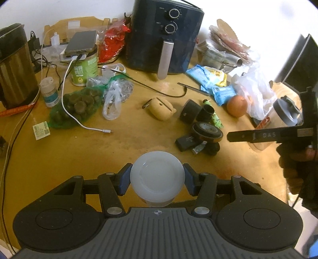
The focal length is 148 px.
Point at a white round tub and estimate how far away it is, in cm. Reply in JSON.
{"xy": [157, 174], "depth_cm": 12.7}
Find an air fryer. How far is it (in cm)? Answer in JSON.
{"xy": [165, 36], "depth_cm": 39.9}
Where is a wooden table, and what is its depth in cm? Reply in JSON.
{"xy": [111, 151], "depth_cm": 31.1}
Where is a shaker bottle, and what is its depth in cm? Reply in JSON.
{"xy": [282, 115], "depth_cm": 27.8}
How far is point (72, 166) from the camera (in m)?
0.269
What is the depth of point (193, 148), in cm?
35.6
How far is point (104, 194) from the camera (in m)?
0.074
